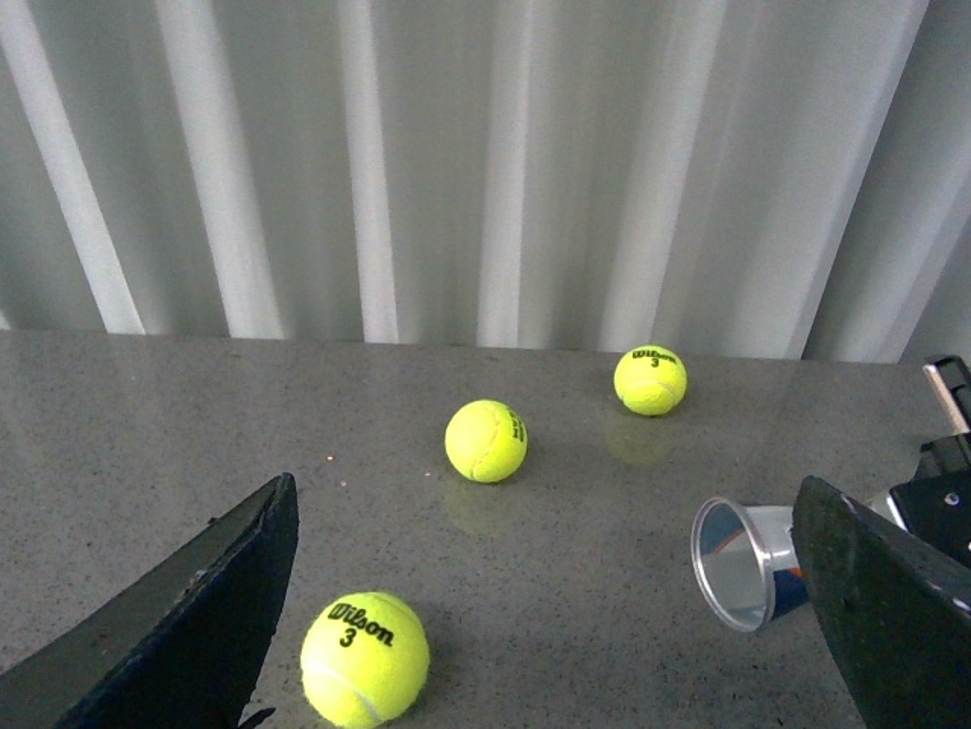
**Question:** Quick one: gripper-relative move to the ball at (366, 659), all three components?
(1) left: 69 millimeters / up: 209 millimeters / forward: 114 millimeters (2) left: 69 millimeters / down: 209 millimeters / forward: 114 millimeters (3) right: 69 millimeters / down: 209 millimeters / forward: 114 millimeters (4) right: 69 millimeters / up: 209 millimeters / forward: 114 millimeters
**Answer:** 2

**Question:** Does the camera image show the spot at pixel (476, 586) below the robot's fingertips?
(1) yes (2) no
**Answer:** 1

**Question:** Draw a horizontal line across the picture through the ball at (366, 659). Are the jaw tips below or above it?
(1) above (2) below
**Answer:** 1

